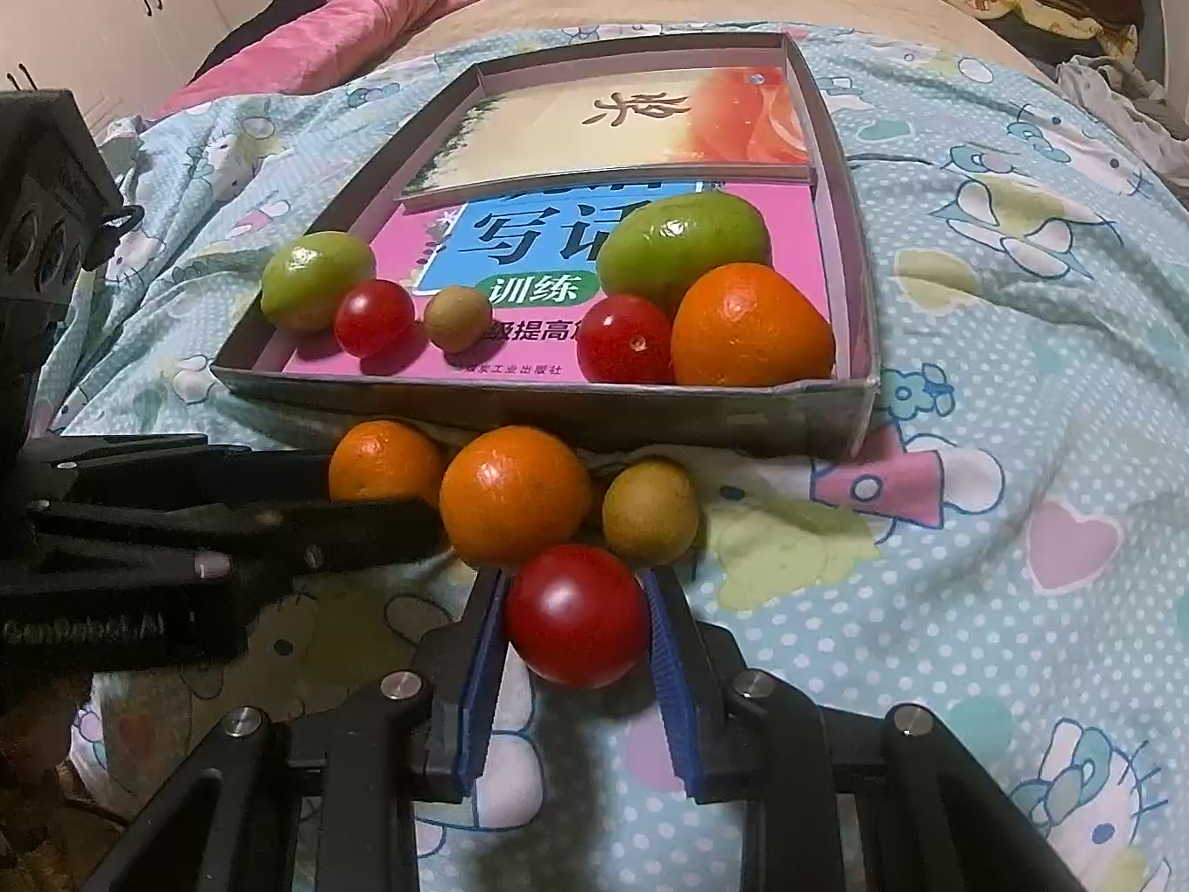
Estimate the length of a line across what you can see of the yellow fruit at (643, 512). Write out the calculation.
Real size ~ 2.4 cm
Opposite edges: (601, 517), (697, 507)
Size in pixels = sqrt((697 - 601)**2 + (517 - 507)**2) = 97 px
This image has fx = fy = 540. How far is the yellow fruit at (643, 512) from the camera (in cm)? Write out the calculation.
Depth = focal length * real size / size in pixels = 540 * 2.4 / 97 = 13.4 cm
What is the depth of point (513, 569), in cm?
12.9
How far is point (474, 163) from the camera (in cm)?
25.1
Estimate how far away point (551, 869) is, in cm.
9.9
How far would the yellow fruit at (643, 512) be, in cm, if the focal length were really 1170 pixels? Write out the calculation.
Depth = focal length * real size / size in pixels = 1170 * 2.4 / 97 = 28.9 cm
